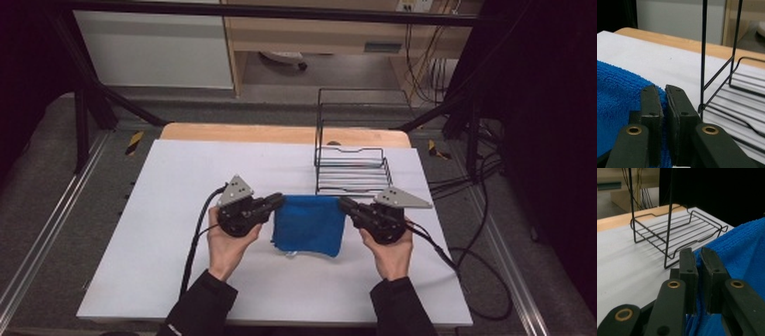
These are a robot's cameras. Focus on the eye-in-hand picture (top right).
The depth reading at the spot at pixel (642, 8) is 182.1cm.
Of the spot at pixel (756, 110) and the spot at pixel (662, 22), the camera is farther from the spot at pixel (662, 22).
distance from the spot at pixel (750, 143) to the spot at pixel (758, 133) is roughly 2.3cm
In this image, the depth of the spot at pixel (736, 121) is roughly 29.6cm.
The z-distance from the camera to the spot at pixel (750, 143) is 26.5cm.
